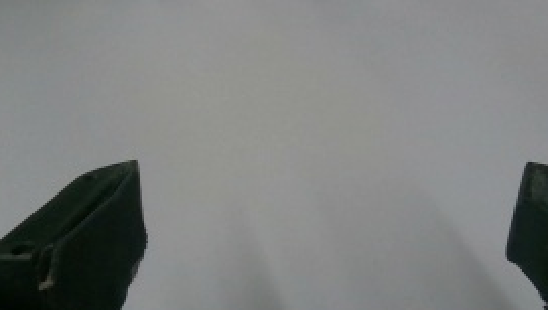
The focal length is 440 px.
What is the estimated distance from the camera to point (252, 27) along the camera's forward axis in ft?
1.032

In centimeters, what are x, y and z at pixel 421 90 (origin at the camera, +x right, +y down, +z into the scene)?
(8.9, -3.9, 26.4)

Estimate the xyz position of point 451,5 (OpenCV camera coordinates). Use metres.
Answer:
(0.132, -0.112, 0.327)

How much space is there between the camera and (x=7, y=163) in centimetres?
23.6

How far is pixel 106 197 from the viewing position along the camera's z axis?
7.9 cm

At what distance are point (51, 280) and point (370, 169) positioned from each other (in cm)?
18.1

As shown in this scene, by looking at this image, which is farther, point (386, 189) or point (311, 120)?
point (311, 120)

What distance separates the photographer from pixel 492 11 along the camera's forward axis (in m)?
0.320

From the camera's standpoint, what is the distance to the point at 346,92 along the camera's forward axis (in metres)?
0.264

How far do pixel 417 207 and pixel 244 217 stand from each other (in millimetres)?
82

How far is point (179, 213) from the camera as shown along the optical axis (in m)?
0.211

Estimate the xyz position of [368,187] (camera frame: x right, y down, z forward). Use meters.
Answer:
(0.047, 0.016, 0.217)

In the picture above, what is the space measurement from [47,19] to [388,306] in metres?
0.309

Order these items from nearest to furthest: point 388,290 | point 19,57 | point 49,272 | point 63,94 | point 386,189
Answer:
1. point 49,272
2. point 388,290
3. point 386,189
4. point 63,94
5. point 19,57

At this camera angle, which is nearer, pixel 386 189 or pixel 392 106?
pixel 386 189

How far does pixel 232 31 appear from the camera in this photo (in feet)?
1.022

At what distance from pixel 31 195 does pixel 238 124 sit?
0.365ft

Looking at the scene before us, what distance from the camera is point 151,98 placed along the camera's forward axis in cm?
26.7

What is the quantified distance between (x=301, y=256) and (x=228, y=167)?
6.3 cm

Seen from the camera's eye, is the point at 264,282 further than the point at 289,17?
No

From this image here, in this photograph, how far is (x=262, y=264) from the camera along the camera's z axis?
0.191 metres

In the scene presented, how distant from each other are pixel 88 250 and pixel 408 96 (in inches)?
8.84

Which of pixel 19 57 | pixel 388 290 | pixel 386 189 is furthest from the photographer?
pixel 19 57
